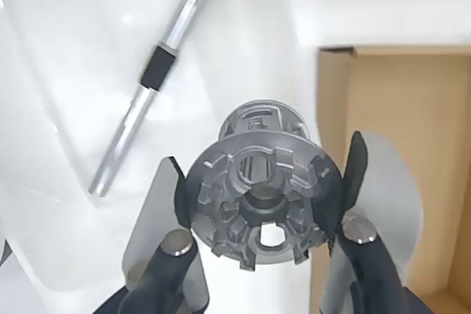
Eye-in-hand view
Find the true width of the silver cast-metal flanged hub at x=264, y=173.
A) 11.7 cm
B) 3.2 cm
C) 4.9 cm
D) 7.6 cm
C)
